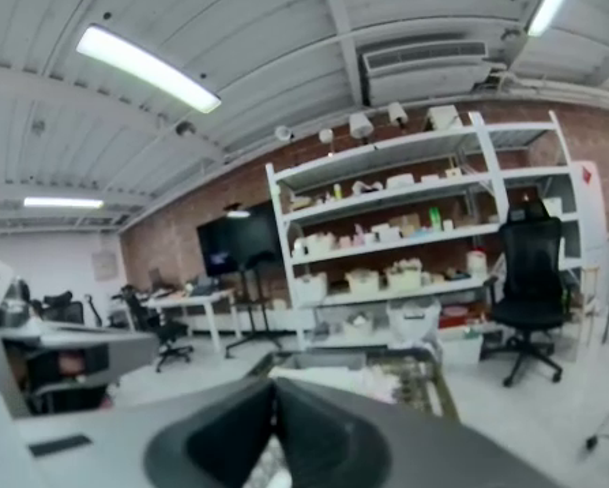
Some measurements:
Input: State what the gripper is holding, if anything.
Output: Nothing clearly visible
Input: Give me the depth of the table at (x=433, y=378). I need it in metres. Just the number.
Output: 0.48
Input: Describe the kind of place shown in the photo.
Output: It is an indoor workshop or office space with shelving, desks and a brick wall.
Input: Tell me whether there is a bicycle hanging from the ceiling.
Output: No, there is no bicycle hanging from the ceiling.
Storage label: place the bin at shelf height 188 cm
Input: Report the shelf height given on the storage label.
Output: 188 cm
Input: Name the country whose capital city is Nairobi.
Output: Kenya
